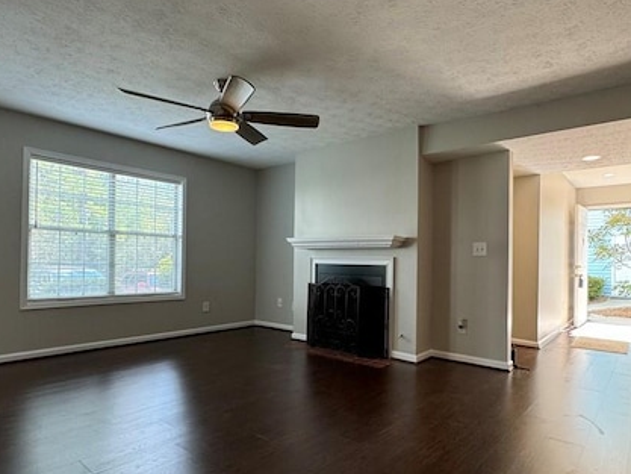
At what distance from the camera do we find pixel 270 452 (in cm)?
226

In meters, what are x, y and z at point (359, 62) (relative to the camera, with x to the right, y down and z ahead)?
(0.33, -1.26, 3.01)

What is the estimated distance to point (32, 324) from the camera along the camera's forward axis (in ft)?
14.5

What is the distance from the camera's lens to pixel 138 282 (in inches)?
211

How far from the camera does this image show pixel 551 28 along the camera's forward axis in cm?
244

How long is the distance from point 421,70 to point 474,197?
1.75 metres

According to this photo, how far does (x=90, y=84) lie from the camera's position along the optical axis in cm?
361

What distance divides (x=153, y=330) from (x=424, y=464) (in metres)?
4.25

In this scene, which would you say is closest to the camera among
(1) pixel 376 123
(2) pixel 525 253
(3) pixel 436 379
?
(3) pixel 436 379

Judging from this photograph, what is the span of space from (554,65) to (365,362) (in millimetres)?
3127

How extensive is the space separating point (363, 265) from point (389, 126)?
158 cm

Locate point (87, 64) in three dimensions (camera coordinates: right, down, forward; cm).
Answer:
(-169, -128, 325)

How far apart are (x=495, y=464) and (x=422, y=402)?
3.18ft

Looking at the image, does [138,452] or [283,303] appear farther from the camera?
[283,303]

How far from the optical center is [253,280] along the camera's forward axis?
6632mm

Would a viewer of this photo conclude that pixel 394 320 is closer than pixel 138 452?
No

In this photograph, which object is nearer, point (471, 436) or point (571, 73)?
point (471, 436)

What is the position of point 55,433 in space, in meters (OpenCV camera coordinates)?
(-1.57, 1.20, 2.53)

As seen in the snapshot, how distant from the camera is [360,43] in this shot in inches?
108

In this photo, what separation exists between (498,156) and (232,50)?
9.28 feet

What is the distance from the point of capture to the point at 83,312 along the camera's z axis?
480 centimetres

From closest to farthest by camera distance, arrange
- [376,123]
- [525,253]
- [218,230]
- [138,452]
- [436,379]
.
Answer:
[138,452] → [436,379] → [376,123] → [525,253] → [218,230]

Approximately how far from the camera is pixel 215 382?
11.7ft
